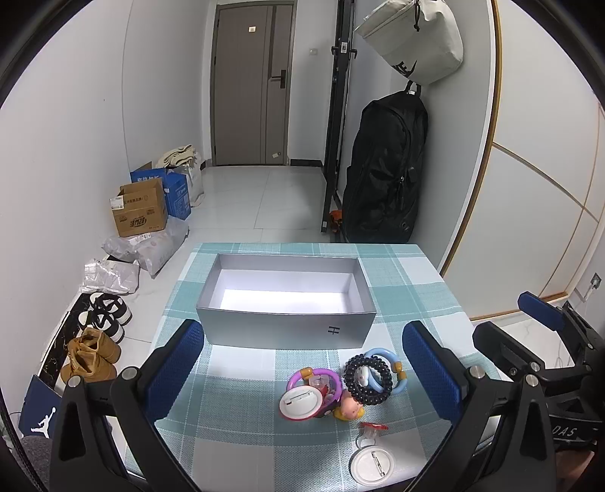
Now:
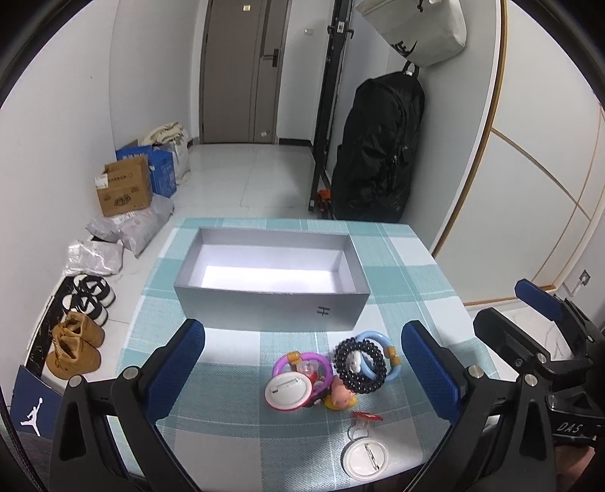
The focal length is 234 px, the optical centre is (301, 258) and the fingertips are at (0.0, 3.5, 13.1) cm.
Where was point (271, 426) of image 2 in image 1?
[285, 435]
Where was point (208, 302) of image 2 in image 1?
[228, 322]
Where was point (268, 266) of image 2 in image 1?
[283, 289]
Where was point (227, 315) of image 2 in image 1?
[245, 334]
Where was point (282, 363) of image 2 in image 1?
[295, 378]
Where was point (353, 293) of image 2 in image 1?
[362, 312]
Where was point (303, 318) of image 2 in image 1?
[315, 337]
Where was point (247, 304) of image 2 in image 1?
[263, 325]
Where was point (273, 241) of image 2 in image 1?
[287, 266]
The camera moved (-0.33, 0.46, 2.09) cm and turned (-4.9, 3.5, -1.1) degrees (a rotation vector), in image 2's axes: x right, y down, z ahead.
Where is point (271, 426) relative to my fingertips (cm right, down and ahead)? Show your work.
Same point in image 1: (285, 435)
Lens distortion: too large to triangulate
Depth by eye ≈ 15.9 cm
Right of the camera ≈ -2.5 cm
Down from the camera ≈ 14.2 cm
Offset = (right, down, depth) - fingertips = (-2.5, 14.2, 15.9) - (0.0, 3.5, 13.1) = (-2.5, 10.7, 2.8) cm
Between the fingers? no
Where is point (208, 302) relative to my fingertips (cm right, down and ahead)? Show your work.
Same point in image 1: (228, 322)
Lens distortion: small
Without the rotation = (228, 322) rotated by (4.9, -3.5, 1.1) degrees = (213, 301)
Parallax in x = 213 - 208 = 5 px, too small to triangulate
Depth by eye ≈ 19.8 cm
Right of the camera ≈ -8.4 cm
Down from the camera ≈ 4.0 cm
Offset = (right, down, depth) - fingertips = (-8.4, 4.0, 19.8) - (0.0, 3.5, 13.1) = (-8.4, 0.5, 6.7) cm
Between the fingers? no
